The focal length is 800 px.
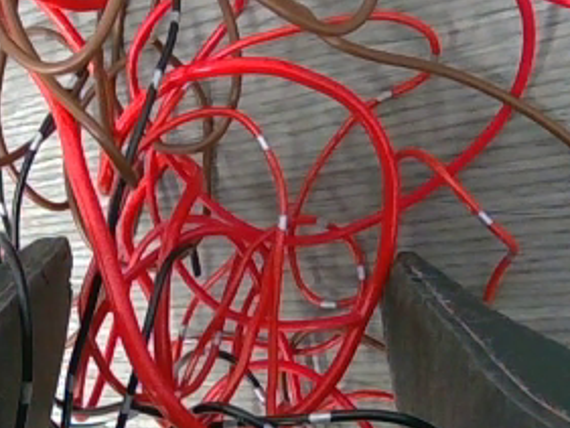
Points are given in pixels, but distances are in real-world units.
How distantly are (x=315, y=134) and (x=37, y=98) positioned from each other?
0.07 meters

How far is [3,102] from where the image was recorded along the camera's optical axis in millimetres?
193

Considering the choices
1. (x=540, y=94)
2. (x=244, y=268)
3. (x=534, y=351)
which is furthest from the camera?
(x=244, y=268)

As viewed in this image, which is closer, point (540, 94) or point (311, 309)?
point (540, 94)

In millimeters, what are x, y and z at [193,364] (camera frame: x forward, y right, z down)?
(165, -19, 31)

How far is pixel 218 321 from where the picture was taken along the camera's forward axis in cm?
16.0

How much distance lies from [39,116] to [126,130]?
0.06m

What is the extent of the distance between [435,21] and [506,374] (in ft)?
0.24

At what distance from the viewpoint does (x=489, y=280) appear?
0.15 m

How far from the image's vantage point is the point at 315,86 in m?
0.13

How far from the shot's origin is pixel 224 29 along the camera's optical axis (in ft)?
0.52

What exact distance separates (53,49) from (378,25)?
8.0 centimetres

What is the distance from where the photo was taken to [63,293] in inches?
5.71

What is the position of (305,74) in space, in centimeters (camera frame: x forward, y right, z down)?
(13.3, 0.3, -2.4)

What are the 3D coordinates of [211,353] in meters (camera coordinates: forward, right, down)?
(0.165, -0.015, 0.029)

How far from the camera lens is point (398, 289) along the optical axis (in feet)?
0.45

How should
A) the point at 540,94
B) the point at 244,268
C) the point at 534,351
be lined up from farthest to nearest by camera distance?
the point at 244,268, the point at 540,94, the point at 534,351

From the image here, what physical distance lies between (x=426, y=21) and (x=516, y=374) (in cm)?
7.5

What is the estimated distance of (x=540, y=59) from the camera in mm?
136

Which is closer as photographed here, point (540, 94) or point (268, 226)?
point (540, 94)

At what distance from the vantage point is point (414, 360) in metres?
0.12

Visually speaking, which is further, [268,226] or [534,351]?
[268,226]
